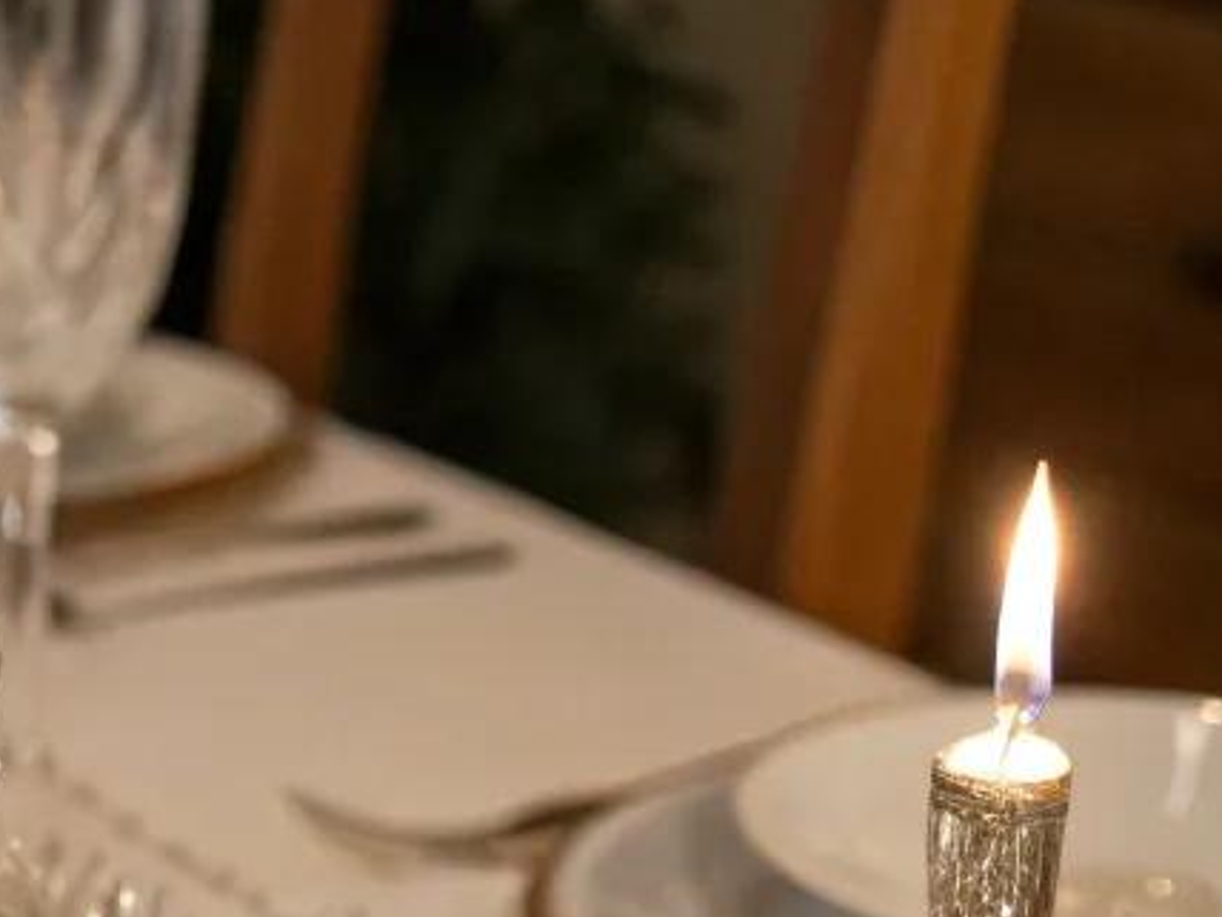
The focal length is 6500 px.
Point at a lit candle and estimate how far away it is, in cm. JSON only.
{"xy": [1020, 664], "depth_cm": 106.6}
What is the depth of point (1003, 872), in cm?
104.7
